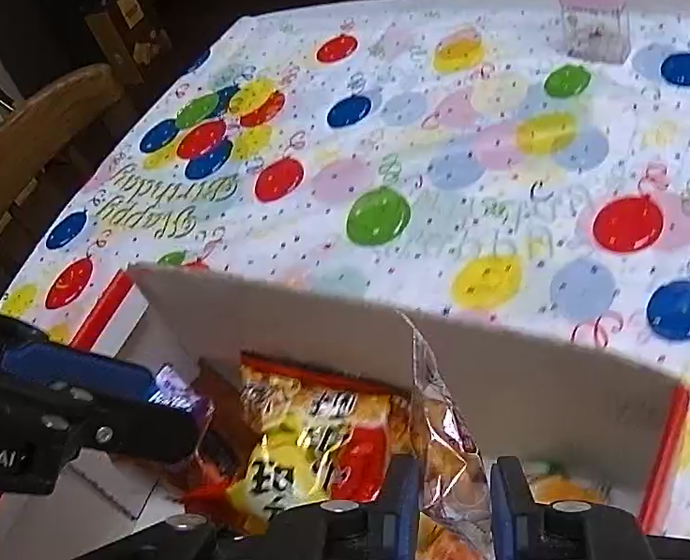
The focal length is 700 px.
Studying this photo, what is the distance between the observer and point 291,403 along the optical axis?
0.326 m

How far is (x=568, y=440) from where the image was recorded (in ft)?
0.959

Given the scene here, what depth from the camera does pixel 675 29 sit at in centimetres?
52.5

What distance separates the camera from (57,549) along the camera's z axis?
1.090 feet

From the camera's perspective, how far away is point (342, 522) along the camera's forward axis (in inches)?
3.88

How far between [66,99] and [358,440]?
0.661 m

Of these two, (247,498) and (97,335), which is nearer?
(247,498)

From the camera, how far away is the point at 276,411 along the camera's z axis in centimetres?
32.4

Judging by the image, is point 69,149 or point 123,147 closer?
point 123,147

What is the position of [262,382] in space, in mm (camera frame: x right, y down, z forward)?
(-42, 50, 344)

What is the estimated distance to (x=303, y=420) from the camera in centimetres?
31.6

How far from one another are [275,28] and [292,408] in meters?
0.524

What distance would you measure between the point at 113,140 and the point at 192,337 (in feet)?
1.805

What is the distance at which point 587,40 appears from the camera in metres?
0.515

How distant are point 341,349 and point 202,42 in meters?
2.344

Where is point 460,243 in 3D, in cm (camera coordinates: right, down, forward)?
(7.3, -2.3, 44.2)

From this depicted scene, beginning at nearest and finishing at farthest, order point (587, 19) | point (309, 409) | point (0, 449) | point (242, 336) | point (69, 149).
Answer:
point (0, 449), point (309, 409), point (242, 336), point (587, 19), point (69, 149)

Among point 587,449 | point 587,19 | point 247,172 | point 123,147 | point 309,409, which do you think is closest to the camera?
point 587,449

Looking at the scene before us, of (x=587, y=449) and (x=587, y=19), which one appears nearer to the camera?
(x=587, y=449)

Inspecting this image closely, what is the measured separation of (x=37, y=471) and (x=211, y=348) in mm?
231

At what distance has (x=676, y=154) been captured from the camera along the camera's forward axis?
0.434m

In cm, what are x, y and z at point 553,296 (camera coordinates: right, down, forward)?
(12.0, 0.9, 39.4)

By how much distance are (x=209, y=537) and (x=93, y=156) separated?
839mm
